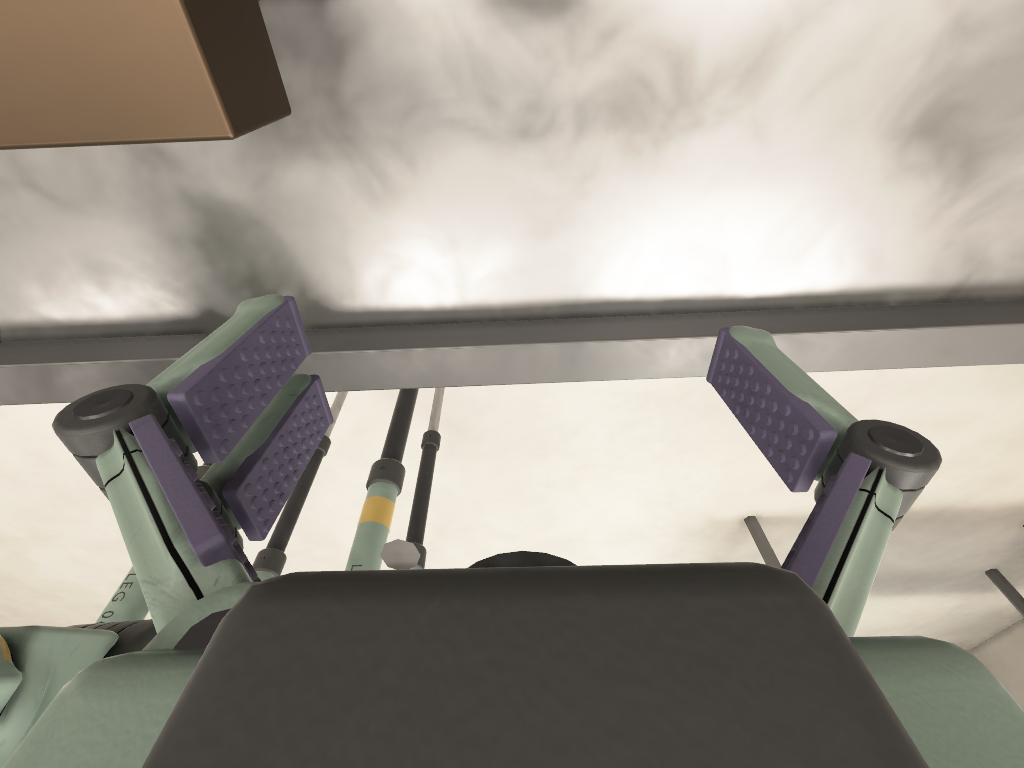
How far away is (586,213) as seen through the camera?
10.19 inches

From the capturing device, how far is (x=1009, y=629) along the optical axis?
2868 mm

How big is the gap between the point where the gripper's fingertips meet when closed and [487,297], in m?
0.169

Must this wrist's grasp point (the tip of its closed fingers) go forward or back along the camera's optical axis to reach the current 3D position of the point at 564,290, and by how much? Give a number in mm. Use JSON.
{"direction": "forward", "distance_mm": 158}

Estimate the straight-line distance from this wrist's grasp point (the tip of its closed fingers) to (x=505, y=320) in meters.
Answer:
0.176

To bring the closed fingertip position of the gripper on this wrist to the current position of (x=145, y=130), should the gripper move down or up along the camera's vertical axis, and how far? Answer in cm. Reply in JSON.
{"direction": "up", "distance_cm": 6.9}

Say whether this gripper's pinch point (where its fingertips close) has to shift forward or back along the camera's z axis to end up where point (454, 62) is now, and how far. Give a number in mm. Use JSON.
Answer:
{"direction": "forward", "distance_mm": 79}

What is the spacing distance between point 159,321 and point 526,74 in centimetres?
28.6

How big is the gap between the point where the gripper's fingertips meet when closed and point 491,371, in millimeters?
163

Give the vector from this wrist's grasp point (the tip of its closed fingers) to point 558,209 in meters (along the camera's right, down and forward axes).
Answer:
(0.027, -0.095, 0.124)

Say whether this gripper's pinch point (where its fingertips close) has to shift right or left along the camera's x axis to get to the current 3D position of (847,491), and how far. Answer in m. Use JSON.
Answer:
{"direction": "right", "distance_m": 0.057}

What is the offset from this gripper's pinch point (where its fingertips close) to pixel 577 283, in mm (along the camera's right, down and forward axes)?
(43, -59, 155)

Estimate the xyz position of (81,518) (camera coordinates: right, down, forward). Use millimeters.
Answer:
(-1859, 581, 1872)

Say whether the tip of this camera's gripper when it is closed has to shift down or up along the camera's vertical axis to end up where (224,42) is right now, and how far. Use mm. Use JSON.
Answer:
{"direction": "up", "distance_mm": 95}

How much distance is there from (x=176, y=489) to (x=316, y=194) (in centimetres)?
23.3

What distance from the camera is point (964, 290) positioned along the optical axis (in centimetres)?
29.8

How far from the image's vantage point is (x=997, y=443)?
5.554ft

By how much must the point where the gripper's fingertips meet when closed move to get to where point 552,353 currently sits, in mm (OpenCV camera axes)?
(26, -12, 154)

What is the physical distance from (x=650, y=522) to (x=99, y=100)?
2135 mm

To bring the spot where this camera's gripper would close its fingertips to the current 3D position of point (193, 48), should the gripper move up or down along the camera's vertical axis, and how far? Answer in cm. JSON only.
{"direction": "up", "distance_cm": 8.5}
